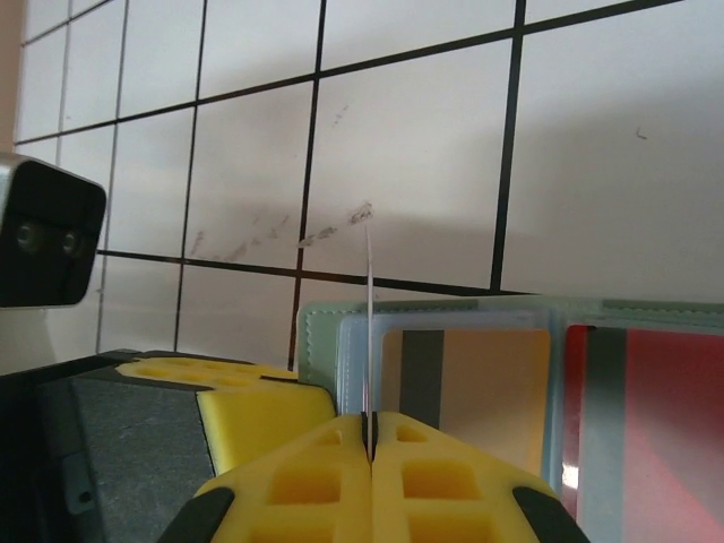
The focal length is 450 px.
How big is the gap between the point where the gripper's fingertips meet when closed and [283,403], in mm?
39

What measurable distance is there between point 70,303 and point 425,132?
149mm

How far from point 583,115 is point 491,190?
0.039 metres

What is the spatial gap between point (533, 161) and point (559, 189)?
0.048 feet

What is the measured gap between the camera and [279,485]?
69 mm

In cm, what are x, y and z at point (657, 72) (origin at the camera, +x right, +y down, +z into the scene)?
(9.5, -6.5, 14.2)

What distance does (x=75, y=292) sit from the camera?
5.98 inches

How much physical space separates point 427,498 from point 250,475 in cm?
2.8

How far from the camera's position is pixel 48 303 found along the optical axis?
0.460ft

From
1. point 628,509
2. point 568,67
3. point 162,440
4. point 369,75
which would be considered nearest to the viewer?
point 162,440

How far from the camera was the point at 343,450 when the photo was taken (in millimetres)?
74

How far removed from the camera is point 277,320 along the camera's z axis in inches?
9.17

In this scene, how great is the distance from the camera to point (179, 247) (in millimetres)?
285

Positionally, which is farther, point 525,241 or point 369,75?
point 369,75

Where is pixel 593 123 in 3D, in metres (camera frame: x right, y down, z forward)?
(0.079, -0.052, 0.152)

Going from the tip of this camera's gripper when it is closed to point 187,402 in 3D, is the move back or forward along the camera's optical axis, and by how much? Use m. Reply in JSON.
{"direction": "forward", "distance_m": 0.019}

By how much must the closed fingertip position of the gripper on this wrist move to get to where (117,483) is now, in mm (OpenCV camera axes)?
(-64, 18, 19)

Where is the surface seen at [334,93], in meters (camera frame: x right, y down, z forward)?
(-0.013, -0.089, 0.217)

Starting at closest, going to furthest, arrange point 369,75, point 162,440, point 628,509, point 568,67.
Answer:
point 162,440
point 628,509
point 568,67
point 369,75

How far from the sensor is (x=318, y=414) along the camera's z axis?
13.0 cm

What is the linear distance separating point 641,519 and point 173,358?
0.518 ft

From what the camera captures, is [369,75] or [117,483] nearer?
[117,483]

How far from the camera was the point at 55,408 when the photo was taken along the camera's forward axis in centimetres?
11.6

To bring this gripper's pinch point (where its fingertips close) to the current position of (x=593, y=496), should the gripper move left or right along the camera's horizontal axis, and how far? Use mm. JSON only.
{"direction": "right", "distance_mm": 71}

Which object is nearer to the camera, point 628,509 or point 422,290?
point 628,509

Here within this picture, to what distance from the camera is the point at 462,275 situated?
177mm

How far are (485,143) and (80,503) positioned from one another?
0.175 m
